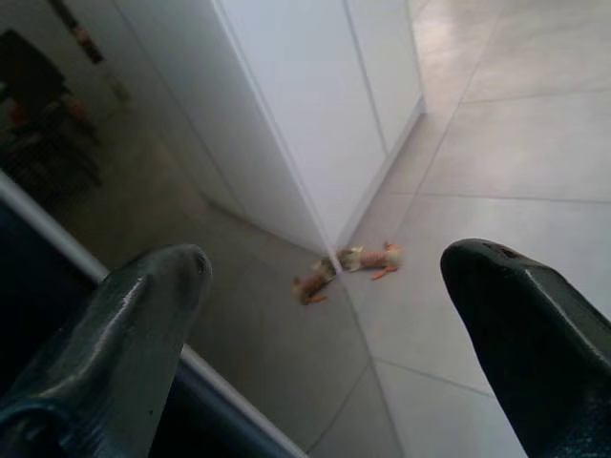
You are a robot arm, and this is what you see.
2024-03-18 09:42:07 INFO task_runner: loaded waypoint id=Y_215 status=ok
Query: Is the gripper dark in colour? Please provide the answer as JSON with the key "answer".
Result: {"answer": "yes"}
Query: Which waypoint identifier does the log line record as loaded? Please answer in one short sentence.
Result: The log line records the loaded waypoint as Y_215.
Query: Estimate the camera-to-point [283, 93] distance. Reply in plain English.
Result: I'd estimate 0.863 metres.
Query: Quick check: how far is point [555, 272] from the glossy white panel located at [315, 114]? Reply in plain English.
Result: I get 0.909 metres.
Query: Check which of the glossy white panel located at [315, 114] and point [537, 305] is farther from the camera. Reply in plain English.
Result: The glossy white panel located at [315, 114] is farther.
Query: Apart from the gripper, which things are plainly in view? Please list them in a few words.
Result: Glossy white panels, tiled floor, small tan and orange item
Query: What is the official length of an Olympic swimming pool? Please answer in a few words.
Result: 50 metres
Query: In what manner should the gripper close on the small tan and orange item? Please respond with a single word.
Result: Gently
